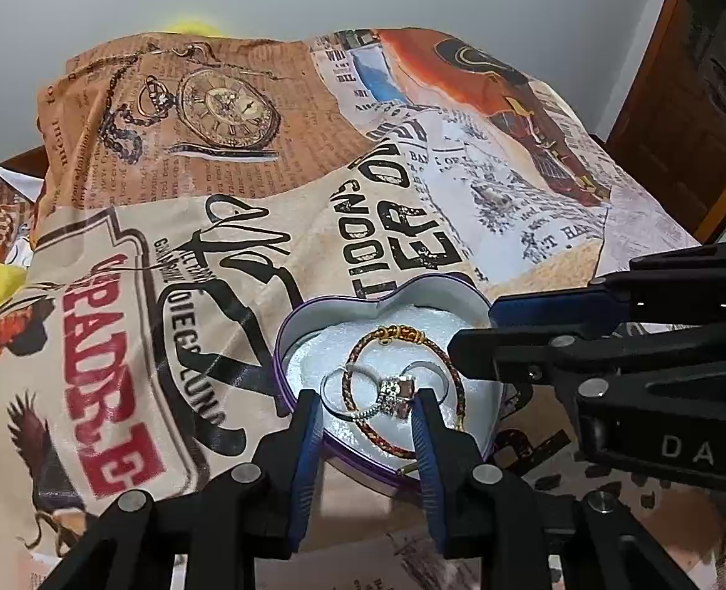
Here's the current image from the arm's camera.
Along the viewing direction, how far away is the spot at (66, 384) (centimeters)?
13.8 centimeters or so.
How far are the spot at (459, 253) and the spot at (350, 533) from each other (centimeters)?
They're about 17.0 centimeters apart.
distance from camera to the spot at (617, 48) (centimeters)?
Close to 134.7 centimeters.
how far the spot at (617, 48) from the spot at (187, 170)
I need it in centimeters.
The distance is about 213.0 centimeters.
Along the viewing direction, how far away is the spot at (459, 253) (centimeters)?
Approximately 23.3 centimeters.
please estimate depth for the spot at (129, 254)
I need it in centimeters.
About 29.4 centimeters from the camera.
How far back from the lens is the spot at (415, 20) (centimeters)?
Approximately 110.8 centimeters.
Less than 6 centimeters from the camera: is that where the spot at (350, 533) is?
nope
